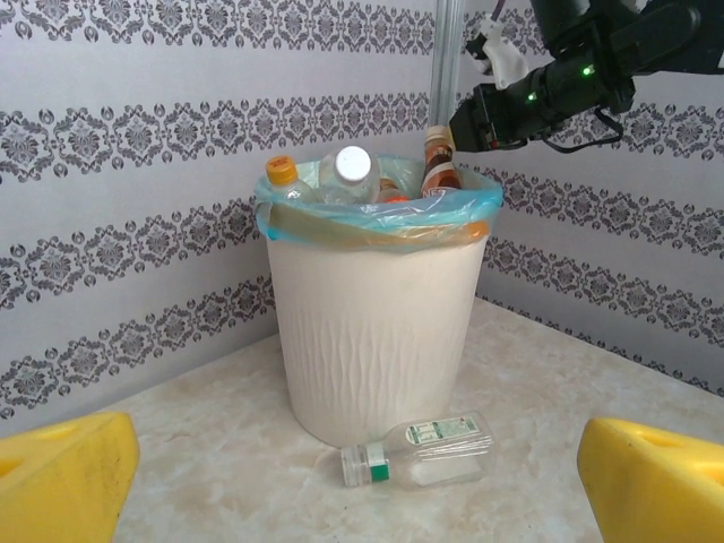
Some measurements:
Horizontal direction the brown bottle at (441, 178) must be moved in the image to align with the gripper: left.
The side of the image the brown bottle must move toward to reach the orange cap at (279, 166) is the left.
